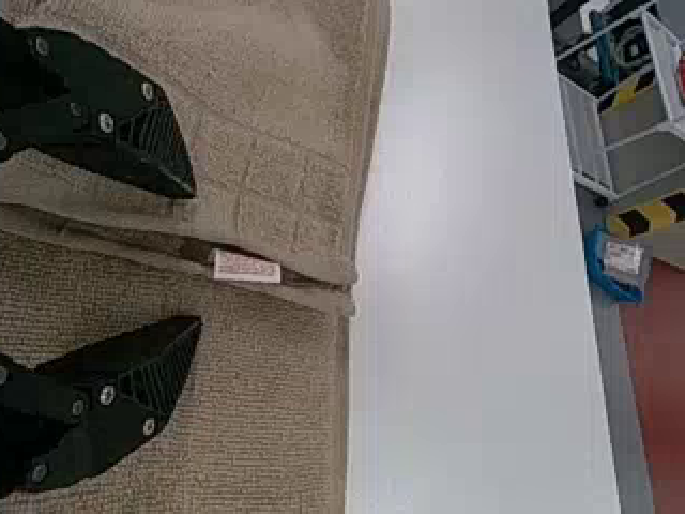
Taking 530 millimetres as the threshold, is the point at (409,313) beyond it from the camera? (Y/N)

N

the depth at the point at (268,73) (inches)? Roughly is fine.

approximately 9 inches

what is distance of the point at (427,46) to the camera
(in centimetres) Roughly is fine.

approximately 35 centimetres

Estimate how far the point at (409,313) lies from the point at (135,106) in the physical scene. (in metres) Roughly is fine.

approximately 0.18 metres

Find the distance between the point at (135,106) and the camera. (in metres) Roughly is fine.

approximately 0.16 metres

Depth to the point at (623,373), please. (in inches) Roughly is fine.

approximately 71 inches

